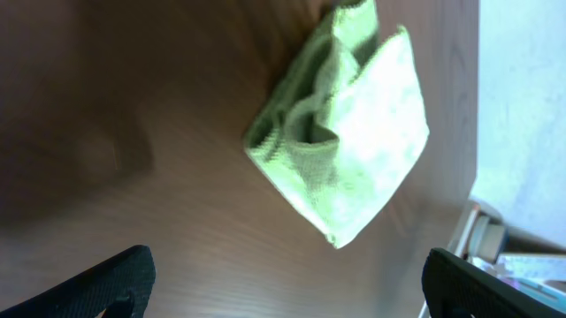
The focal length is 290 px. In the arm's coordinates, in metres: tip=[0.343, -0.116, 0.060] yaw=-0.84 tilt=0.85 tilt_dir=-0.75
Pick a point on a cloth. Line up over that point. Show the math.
Cloth: pixel (337, 135)
Going straight down, the gripper lands at: (171, 190)
Error right in the image ≈ 0.072 m
Error up in the image ≈ 0.022 m
Image right, in the arm's axes = (cos(yaw), sin(yaw)) = (cos(-0.84), sin(-0.84)) = (0.667, -0.745)
Image up, in the arm's axes = (-sin(yaw), cos(yaw)) = (0.745, 0.667)
Move = error right · image right + error up · image up = 0.072 · (0.667, -0.745) + 0.022 · (0.745, 0.667) = (0.064, -0.039) m
Goal = tip + move = (0.343, -0.116) + (0.064, -0.039) = (0.407, -0.155) m
Length of the move = √(0.064² + (-0.039)²) = 0.075 m
Lined up to begin with (within 0.02 m)? 0.075 ≥ 0.02, so no
